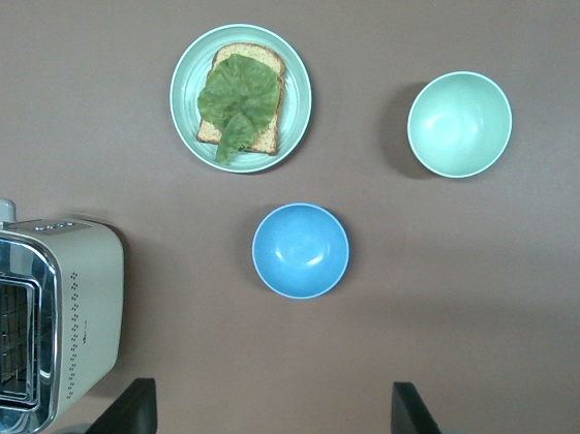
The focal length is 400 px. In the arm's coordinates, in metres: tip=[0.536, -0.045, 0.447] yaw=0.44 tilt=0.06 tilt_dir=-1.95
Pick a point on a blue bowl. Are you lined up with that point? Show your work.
Blue bowl: pixel (300, 240)
Spot straight below the gripper: (305, 256)
Gap right in the picture: about -0.008 m
Gap up in the picture: about 0.025 m
Picture right, in the arm's axes = (cos(yaw), sin(yaw)) = (cos(0.44), sin(0.44)) = (0.905, 0.426)
Picture up, in the arm's axes = (-sin(yaw), cos(yaw)) = (-0.426, 0.905)
Move = gap right * picture right + gap up * picture up = -0.008 * (0.905, 0.426) + 0.025 * (-0.426, 0.905) = (-0.018, 0.019) m
Goal = tip + move = (0.536, -0.045) + (-0.018, 0.019) = (0.518, -0.026) m
Length of the move = sqrt((-0.018)^2 + 0.019^2) = 0.026 m
Lined up (within 0.02 m)? 0.026 >= 0.02, so no
